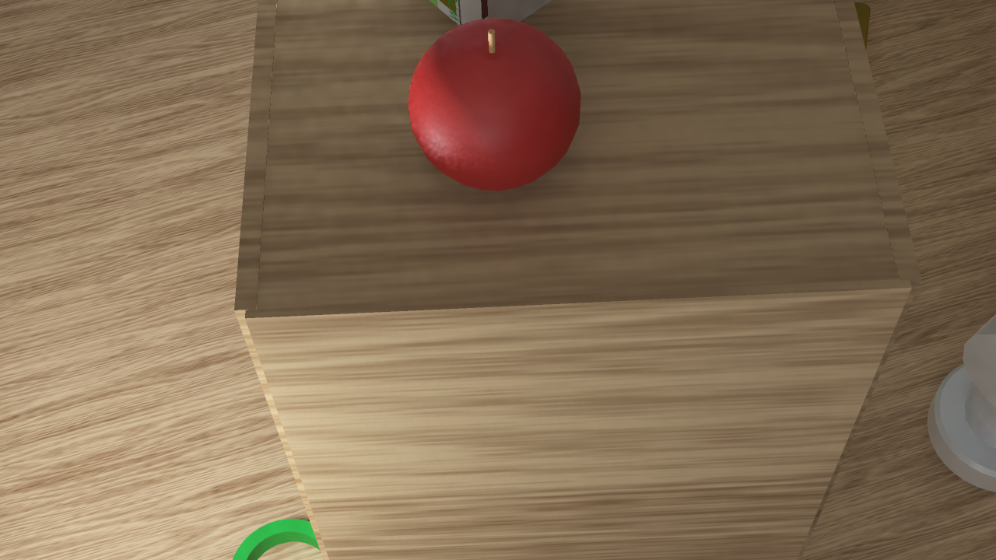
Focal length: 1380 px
the point at (867, 335) or the point at (846, 462) nearer camera - The point at (867, 335).
depth at the point at (308, 537) - 48 in.
depth at the point at (712, 409) - 23 in.
the point at (463, 201) z distance from camera - 21 in.
distance from camera to the point at (280, 257) - 21 in.
camera range to the point at (969, 420) - 49 in.
